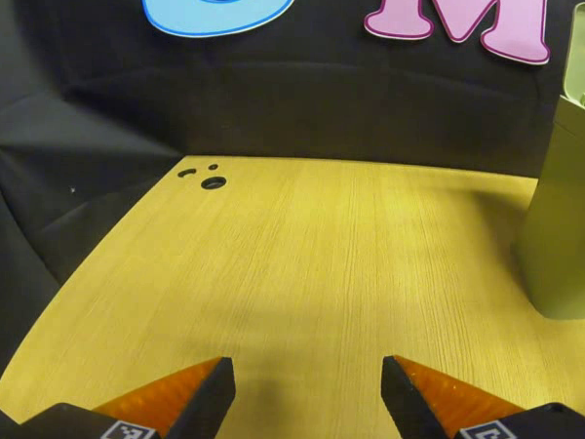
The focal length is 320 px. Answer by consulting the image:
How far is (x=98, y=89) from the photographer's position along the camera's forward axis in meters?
0.546

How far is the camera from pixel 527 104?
1.451 ft

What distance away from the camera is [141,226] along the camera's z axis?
0.531m

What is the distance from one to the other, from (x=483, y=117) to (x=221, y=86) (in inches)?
20.44

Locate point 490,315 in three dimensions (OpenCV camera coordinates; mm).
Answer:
(257, 142, 330)

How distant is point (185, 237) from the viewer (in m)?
0.501

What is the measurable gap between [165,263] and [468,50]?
0.650 meters

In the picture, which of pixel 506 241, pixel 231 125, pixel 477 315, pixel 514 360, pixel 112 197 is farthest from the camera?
pixel 112 197

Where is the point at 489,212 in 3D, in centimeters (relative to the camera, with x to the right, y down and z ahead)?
(38.7, -1.8, 52.6)

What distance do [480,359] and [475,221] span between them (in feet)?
1.015

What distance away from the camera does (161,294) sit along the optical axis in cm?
39.4

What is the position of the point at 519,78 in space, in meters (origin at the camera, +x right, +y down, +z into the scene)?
(0.415, -0.303, 0.410)

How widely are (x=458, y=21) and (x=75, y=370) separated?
0.809m

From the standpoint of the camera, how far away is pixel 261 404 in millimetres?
263

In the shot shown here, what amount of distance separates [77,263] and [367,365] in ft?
2.521

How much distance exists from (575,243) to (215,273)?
0.472 meters

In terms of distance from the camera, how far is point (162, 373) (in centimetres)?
28.9

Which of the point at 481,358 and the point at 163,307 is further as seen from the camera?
the point at 163,307

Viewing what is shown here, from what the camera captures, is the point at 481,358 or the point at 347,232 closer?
the point at 481,358

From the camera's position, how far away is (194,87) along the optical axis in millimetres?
555

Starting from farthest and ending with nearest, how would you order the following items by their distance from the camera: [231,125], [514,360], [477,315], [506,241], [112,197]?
[112,197] > [231,125] > [506,241] > [477,315] > [514,360]

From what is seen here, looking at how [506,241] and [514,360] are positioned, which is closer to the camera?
[514,360]

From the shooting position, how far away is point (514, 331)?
0.302 metres
